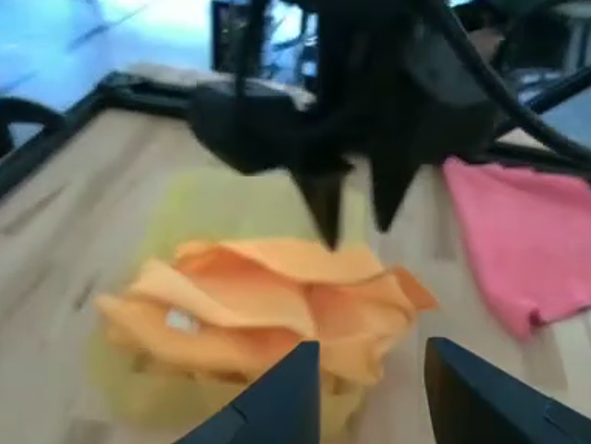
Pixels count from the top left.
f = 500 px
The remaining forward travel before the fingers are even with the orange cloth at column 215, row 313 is 20 cm.
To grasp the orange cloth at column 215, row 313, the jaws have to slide left.
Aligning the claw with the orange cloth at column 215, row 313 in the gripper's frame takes 8 cm left and 8 cm down.
